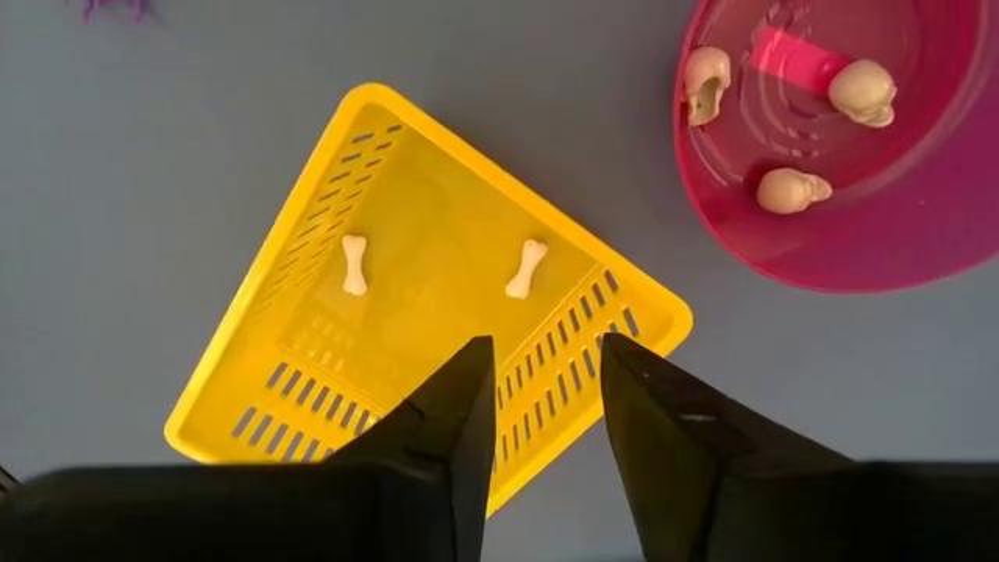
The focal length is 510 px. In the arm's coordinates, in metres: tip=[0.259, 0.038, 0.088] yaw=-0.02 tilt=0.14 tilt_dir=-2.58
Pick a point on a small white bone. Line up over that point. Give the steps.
Small white bone: at (519, 288)
Where the gripper would land: (558, 226)
Error right in the image ≈ -0.014 m
Error up in the image ≈ -0.024 m
Image right, in the arm's axes = (cos(yaw), sin(yaw)) = (cos(-0.02), sin(-0.02)) = (1.000, -0.020)
Image up, in the arm's axes = (-sin(yaw), cos(yaw)) = (0.020, 1.000)
Move = error right * image right + error up * image up = -0.014 * (1.000, -0.020) + (-0.024) * (0.020, 1.000) = (-0.014, -0.024) m
New position = tip + move = (0.259, 0.038) + (-0.014, -0.024) = (0.245, 0.014) m
Length of the move = sqrt((-0.014)^2 + (-0.024)^2) = 0.028 m
Lined up to begin with (within 0.02 m)? 0.028 >= 0.02, so no
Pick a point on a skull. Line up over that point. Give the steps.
Skull: at (862, 88)
Where the gripper would land: (558, 226)
Error right in the image ≈ 0.089 m
Error up in the image ≈ 0.051 m
Image right, in the arm's axes = (cos(yaw), sin(yaw)) = (cos(-0.02), sin(-0.02)) = (1.000, -0.020)
Image up, in the arm's axes = (-sin(yaw), cos(yaw)) = (0.020, 1.000)
Move = error right * image right + error up * image up = 0.089 * (1.000, -0.020) + 0.051 * (0.020, 1.000) = (0.090, 0.049) m
New position = tip + move = (0.259, 0.038) + (0.090, 0.049) = (0.349, 0.087) m
Length of the move = sqrt(0.090^2 + 0.049^2) = 0.102 m
Lined up to begin with (within 0.02 m)? 0.102 >= 0.02, so no
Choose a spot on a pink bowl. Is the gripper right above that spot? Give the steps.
Pink bowl: at (903, 228)
Where the gripper would land: (558, 226)
Error right in the image ≈ 0.110 m
Error up in the image ≈ 0.009 m
Image right, in the arm's axes = (cos(yaw), sin(yaw)) = (cos(-0.02), sin(-0.02)) = (1.000, -0.020)
Image up, in the arm's axes = (-sin(yaw), cos(yaw)) = (0.020, 1.000)
Move = error right * image right + error up * image up = 0.110 * (1.000, -0.020) + 0.009 * (0.020, 1.000) = (0.110, 0.007) m
New position = tip + move = (0.259, 0.038) + (0.110, 0.007) = (0.369, 0.045) m
Length of the move = sqrt(0.110^2 + 0.007^2) = 0.110 m
Lined up (within 0.02 m)? 0.110 >= 0.02, so no
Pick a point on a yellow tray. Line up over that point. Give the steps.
Yellow tray: at (320, 353)
Where the gripper would land: (558, 226)
Error right in the image ≈ -0.101 m
Error up in the image ≈ -0.061 m
Image right, in the arm's axes = (cos(yaw), sin(yaw)) = (cos(-0.02), sin(-0.02)) = (1.000, -0.020)
Image up, in the arm's axes = (-sin(yaw), cos(yaw)) = (0.020, 1.000)
Move = error right * image right + error up * image up = -0.101 * (1.000, -0.020) + (-0.061) * (0.020, 1.000) = (-0.102, -0.059) m
New position = tip + move = (0.259, 0.038) + (-0.102, -0.059) = (0.157, -0.021) m
Length of the move = sqrt((-0.102)^2 + (-0.059)^2) = 0.118 m
Lined up to begin with (within 0.02 m)? 0.118 >= 0.02, so no
